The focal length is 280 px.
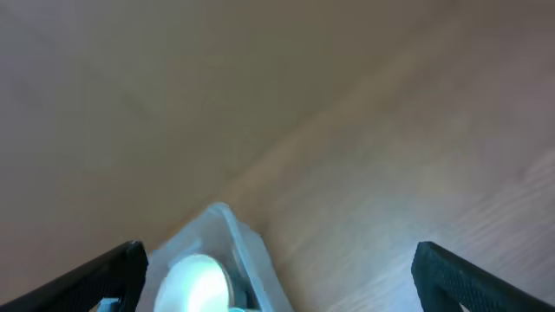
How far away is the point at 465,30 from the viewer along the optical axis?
572mm

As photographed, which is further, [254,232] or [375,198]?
[254,232]

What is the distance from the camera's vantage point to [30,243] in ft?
2.005

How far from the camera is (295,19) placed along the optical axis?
53.0 cm

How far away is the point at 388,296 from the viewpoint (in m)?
0.432

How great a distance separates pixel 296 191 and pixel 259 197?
9.5 centimetres

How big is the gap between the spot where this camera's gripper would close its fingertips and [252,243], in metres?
0.484

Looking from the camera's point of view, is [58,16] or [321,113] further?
[321,113]

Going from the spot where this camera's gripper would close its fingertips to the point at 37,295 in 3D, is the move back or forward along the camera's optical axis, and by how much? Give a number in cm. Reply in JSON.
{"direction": "back", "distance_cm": 3.5}

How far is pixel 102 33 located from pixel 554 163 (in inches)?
27.60

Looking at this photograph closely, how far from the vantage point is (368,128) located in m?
0.587

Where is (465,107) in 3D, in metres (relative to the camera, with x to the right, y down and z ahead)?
(0.343, -0.086, 0.503)

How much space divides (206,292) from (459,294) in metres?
0.570

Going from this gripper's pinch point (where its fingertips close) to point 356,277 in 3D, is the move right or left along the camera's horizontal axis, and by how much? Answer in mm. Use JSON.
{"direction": "right", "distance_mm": 137}

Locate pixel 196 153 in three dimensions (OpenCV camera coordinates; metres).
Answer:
(-0.177, -0.002, 0.633)

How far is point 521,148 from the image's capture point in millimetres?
429

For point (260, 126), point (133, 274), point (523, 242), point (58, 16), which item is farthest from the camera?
point (260, 126)

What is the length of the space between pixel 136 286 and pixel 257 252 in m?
0.487

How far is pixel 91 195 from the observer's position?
0.596m

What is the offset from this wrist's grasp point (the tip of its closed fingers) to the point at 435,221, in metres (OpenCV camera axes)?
(0.256, 0.071, 0.351)

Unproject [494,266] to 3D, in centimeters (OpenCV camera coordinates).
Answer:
(30.2, 15.4, 38.3)

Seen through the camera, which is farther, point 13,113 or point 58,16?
point 13,113

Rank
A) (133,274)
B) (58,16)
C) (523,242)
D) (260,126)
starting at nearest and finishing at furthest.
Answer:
(133,274) → (523,242) → (58,16) → (260,126)

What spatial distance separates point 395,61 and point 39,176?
766 millimetres

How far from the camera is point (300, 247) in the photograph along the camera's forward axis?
1.786ft

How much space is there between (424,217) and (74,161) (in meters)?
0.642

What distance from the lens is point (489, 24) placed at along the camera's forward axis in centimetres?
54.9
